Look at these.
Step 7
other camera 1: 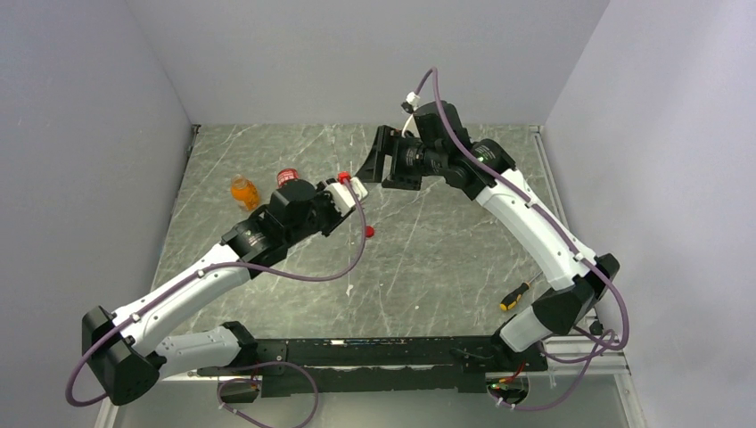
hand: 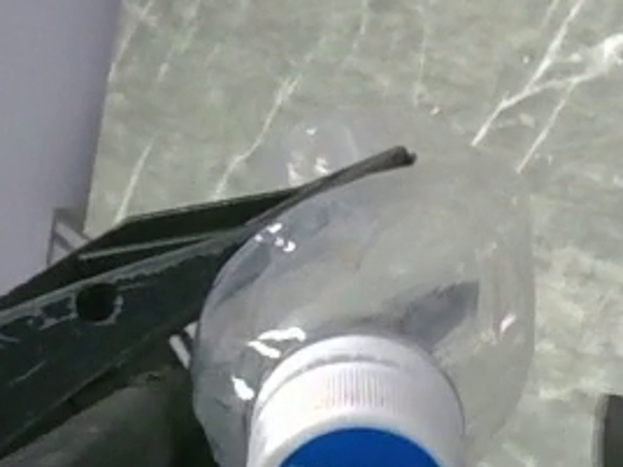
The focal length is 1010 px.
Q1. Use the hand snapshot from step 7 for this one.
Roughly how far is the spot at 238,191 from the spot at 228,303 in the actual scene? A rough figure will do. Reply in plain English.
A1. Estimated: 478 mm.

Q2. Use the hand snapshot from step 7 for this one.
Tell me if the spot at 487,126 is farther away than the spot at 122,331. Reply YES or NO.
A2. YES

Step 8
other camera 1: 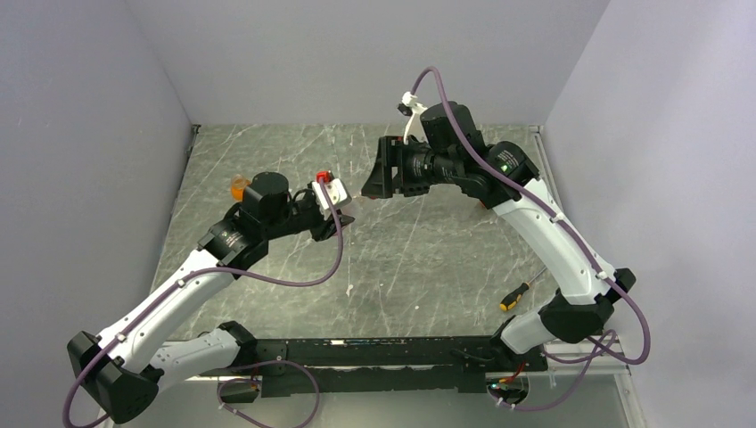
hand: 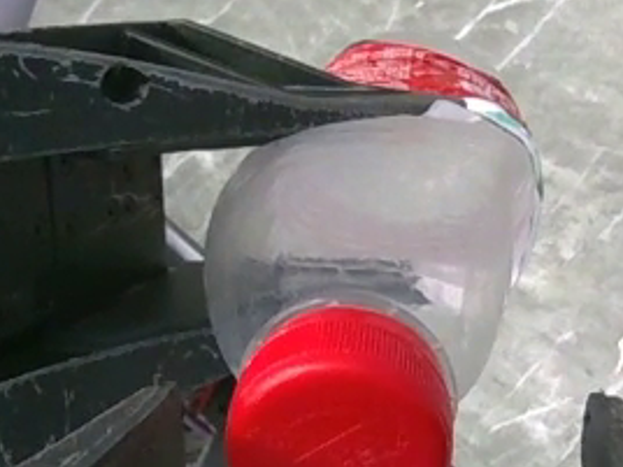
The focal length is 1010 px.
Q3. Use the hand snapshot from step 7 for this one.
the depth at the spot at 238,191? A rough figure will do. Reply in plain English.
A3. Roughly 662 mm from the viewpoint.

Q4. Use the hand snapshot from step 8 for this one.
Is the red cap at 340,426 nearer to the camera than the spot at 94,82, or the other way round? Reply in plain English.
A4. The red cap at 340,426.

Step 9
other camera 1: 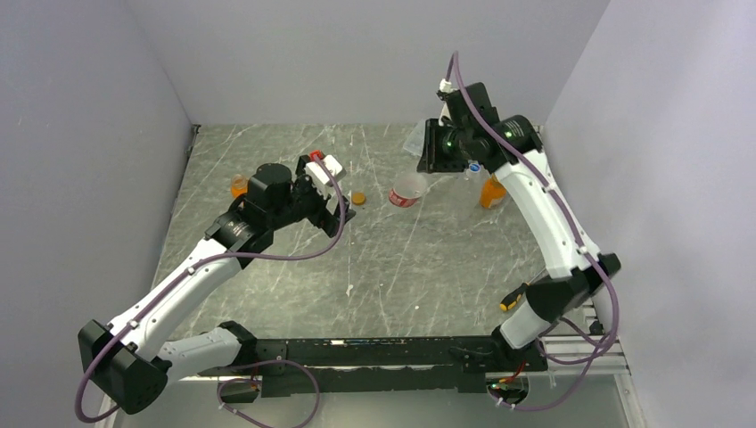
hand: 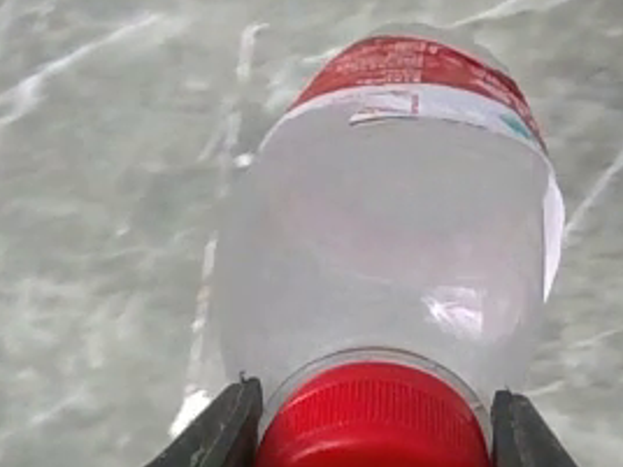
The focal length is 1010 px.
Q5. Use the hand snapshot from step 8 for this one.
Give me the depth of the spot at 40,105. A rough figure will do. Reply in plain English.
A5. I'd estimate 189 mm.

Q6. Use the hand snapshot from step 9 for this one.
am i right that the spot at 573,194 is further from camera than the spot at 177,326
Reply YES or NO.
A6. NO

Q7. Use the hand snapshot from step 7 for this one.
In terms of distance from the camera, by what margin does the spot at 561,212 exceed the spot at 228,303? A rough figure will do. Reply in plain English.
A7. Something like 297 mm.

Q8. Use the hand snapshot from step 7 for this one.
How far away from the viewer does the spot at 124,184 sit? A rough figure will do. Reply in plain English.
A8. 757 mm.

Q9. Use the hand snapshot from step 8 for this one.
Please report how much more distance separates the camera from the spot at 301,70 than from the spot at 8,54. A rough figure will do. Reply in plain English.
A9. That's about 58 mm.

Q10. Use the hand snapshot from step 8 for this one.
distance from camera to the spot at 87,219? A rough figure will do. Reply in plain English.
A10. 234 mm.

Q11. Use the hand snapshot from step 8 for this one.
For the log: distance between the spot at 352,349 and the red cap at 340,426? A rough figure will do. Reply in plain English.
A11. That's roughly 10 mm.

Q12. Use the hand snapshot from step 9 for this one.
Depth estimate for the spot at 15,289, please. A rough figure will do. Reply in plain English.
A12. About 542 mm.

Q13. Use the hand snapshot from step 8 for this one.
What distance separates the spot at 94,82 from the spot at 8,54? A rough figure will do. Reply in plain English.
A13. They're about 17 mm apart.

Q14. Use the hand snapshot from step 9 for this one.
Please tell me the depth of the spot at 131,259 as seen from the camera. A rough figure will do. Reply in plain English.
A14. About 513 mm.

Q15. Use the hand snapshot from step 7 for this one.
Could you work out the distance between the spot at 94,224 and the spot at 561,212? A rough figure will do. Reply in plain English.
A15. Straight line: 417 mm.

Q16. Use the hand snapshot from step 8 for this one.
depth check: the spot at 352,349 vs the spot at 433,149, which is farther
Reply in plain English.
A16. It's the spot at 433,149.

